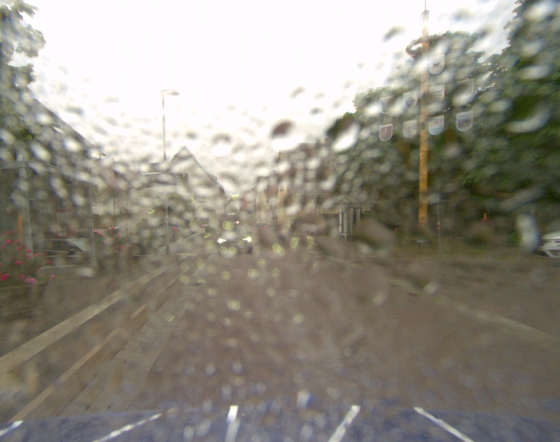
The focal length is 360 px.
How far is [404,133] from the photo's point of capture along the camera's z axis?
18.4 m

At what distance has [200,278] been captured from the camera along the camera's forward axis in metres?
10.6

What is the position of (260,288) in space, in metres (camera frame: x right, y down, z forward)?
(-0.52, 1.61, 8.52)

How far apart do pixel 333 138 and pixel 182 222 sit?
78.6 feet

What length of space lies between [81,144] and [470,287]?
2645cm

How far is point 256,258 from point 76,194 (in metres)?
16.7

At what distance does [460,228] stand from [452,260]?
1434 cm

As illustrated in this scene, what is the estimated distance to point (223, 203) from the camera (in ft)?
153

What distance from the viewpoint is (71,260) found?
33.2ft

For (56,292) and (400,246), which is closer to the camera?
(56,292)

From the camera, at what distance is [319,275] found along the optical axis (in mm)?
10418

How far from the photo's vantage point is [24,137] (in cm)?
941

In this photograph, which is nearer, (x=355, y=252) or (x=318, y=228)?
(x=355, y=252)

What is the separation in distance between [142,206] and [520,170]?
3313 cm

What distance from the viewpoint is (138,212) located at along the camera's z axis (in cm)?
3804

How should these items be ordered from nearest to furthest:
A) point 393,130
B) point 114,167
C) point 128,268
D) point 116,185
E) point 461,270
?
point 128,268
point 461,270
point 393,130
point 116,185
point 114,167

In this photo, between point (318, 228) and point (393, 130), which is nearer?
point (393, 130)

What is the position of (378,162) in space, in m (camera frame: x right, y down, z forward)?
(5.15, -3.16, 20.48)

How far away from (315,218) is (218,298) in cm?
2617

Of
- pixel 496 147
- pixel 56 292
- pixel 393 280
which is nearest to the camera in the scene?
pixel 56 292

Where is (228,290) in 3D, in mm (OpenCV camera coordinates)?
(-1251, 1624, 8289)

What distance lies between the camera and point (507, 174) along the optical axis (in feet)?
55.7

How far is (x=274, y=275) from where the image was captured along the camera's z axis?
10.5 metres
